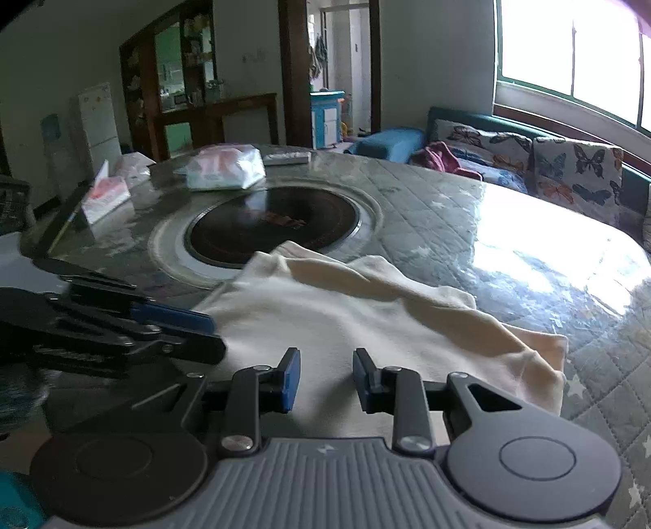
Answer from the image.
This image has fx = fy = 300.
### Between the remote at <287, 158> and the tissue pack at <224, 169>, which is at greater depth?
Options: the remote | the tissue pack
the remote

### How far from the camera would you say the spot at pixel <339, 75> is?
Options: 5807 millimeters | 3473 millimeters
3473 millimeters

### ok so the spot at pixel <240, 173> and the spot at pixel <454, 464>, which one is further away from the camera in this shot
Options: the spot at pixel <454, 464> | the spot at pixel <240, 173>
the spot at pixel <240, 173>

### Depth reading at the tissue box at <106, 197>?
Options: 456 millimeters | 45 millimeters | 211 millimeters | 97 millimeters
456 millimeters

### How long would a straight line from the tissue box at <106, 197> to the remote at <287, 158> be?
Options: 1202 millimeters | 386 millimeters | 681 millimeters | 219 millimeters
386 millimeters

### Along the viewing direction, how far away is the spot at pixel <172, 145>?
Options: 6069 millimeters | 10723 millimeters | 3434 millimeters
3434 millimeters

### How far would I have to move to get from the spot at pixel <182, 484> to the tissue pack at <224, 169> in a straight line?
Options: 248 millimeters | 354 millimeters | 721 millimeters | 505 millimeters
505 millimeters

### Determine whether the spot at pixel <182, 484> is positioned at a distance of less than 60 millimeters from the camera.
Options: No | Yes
Yes

